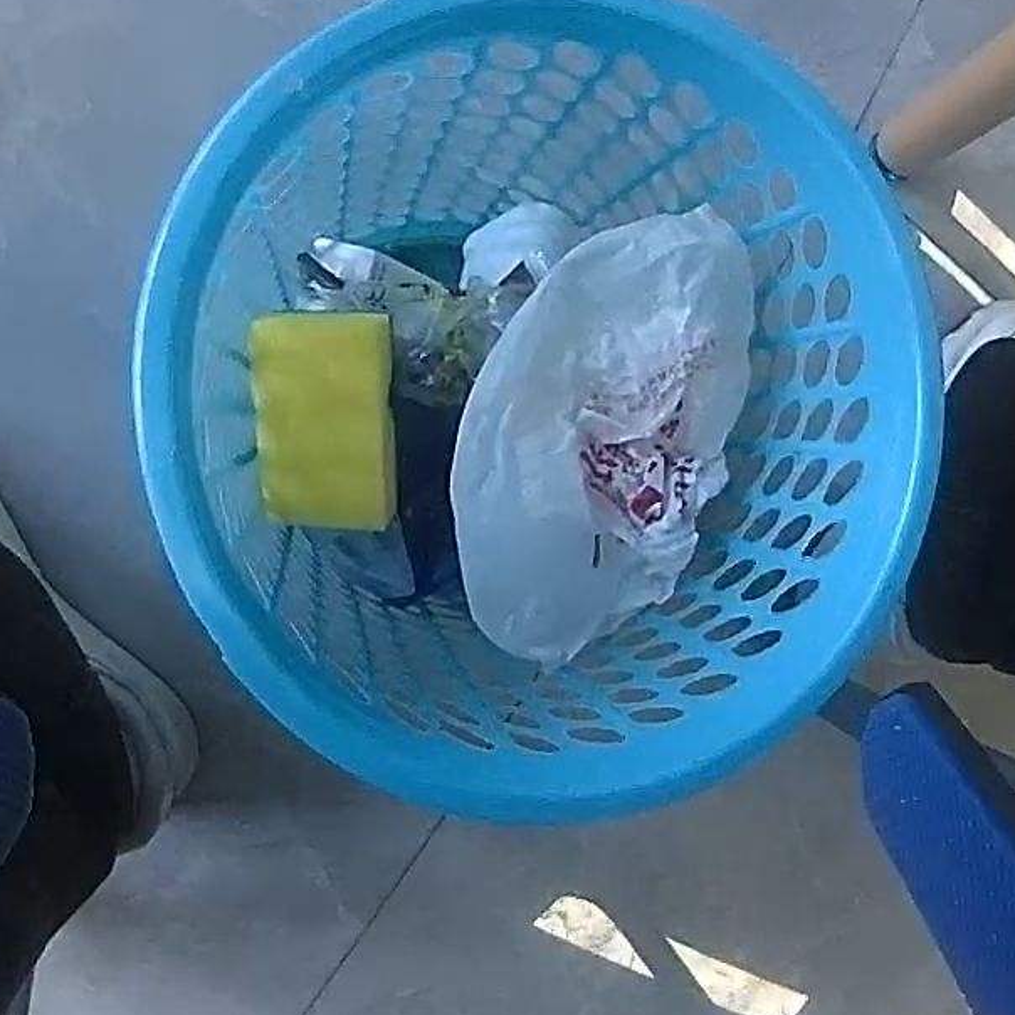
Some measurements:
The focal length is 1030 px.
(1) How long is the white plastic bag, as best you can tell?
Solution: Estimated 18 cm.
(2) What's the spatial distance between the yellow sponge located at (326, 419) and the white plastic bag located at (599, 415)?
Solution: 11 cm
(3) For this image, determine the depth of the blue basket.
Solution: 35 cm from the camera.
